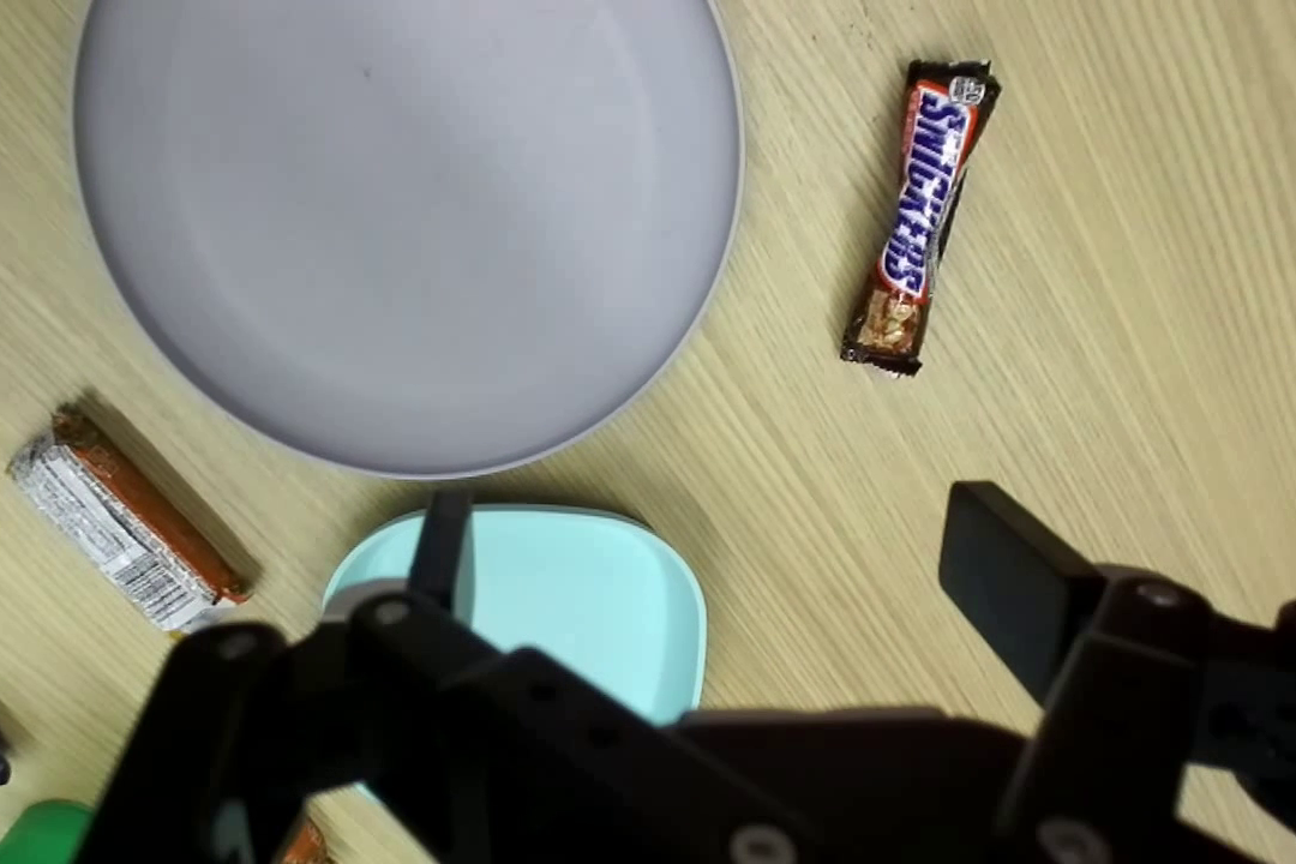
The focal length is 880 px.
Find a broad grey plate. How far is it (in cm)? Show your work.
Position in the image: (441, 241)
Opposite edges: (96, 240), (730, 240)
Span in pixels = 730 − 96 = 634 px
True span ≈ 26.1 cm
Depth = focal length × true span / span in pixels = 880 × 26.1 / 634 = 36.2 cm
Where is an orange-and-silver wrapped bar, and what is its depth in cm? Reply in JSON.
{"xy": [129, 523], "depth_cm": 39.2}
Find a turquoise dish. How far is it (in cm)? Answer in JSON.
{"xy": [597, 600], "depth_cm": 44.7}
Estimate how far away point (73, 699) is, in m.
0.458
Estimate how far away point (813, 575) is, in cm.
45.2
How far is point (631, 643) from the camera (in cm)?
45.8
